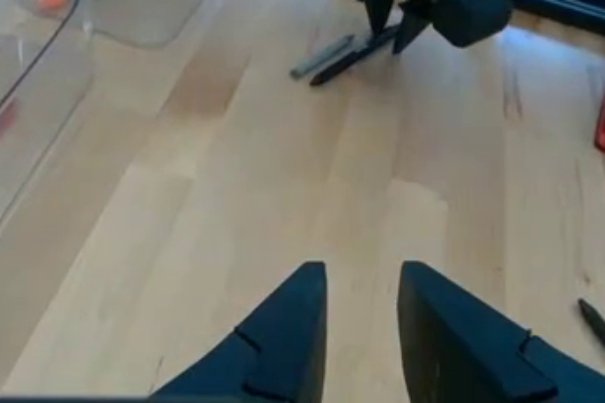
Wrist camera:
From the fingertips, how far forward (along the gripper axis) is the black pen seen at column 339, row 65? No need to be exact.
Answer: about 0.42 m
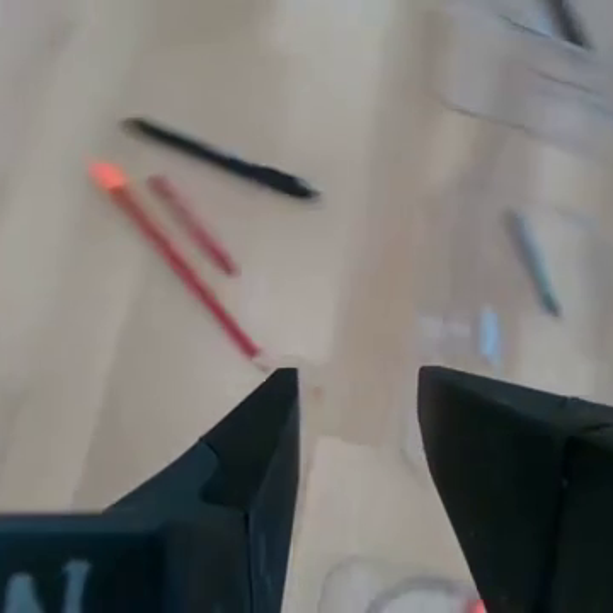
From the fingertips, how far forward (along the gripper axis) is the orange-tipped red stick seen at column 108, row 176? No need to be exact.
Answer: about 0.29 m
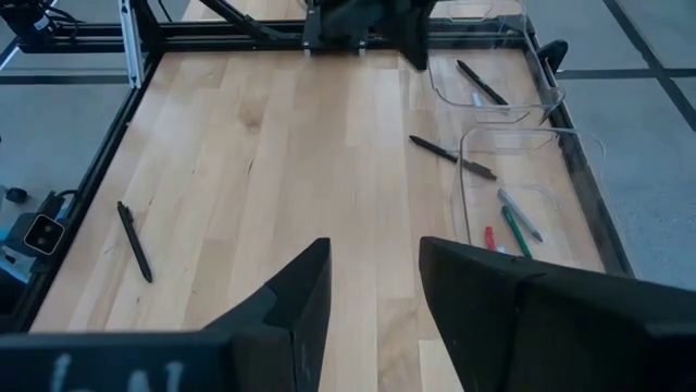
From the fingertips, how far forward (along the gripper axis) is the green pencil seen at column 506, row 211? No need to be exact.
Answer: about 0.36 m
